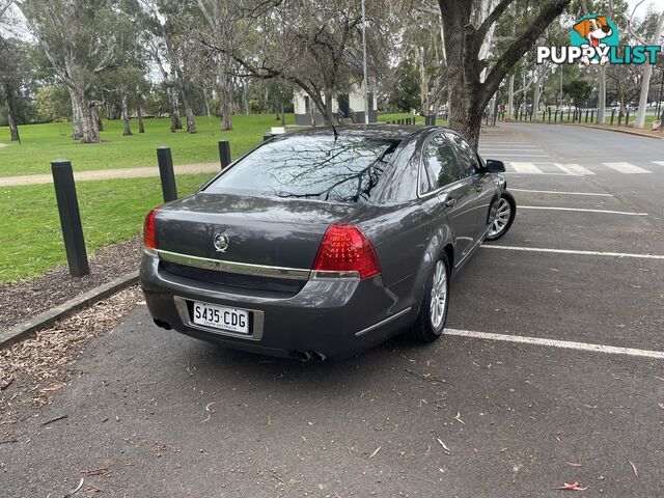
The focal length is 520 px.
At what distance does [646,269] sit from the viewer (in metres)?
5.43

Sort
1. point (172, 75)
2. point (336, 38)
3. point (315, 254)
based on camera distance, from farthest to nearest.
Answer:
point (172, 75), point (336, 38), point (315, 254)

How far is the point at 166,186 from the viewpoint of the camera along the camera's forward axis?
21.3ft

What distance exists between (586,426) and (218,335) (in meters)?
2.12

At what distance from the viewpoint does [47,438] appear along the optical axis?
2.83 meters

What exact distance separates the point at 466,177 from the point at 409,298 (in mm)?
1929

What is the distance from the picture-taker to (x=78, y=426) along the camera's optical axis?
9.58 feet

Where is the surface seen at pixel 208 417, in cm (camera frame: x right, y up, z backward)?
(-71, -96, -297)

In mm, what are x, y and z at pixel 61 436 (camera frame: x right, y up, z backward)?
(-1476, -1023, -2844)

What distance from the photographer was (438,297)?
12.5ft

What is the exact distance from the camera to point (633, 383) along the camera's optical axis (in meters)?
3.23

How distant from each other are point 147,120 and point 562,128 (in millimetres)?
54687

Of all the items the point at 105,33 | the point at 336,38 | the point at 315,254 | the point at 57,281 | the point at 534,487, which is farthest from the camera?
the point at 105,33

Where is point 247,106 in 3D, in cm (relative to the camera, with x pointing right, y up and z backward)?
(-1266, 2135, -7794)

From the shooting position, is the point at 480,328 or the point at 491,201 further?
the point at 491,201

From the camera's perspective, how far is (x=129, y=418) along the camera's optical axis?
2986 mm

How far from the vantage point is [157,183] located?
1182cm

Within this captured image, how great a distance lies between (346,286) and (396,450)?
0.88m

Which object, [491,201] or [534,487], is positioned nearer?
[534,487]

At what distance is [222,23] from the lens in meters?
14.4

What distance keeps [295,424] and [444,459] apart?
0.83 m

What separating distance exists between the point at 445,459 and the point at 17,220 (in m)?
7.86

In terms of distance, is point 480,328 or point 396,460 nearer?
point 396,460
